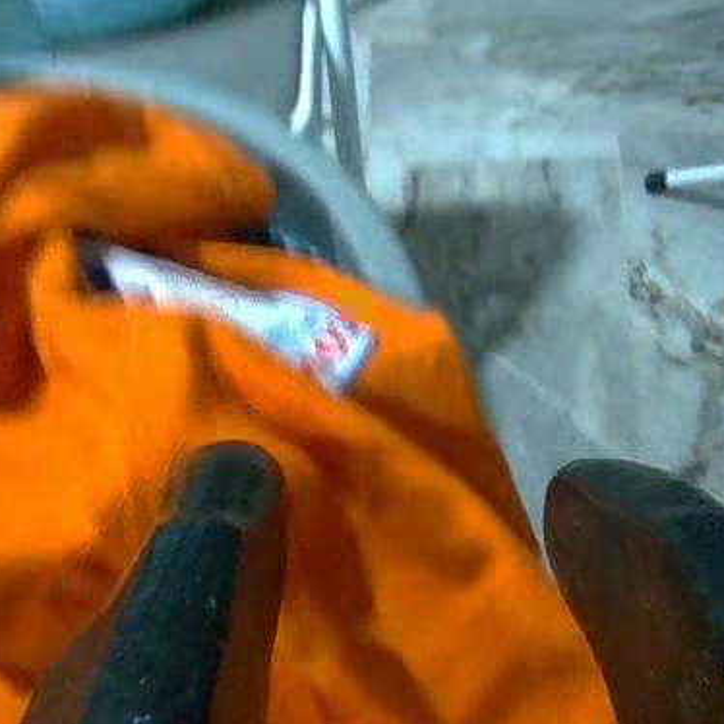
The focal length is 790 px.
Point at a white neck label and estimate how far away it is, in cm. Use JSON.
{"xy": [266, 312], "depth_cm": 14.4}
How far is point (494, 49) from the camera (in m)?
1.291
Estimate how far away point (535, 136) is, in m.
1.167
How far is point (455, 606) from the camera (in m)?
0.122
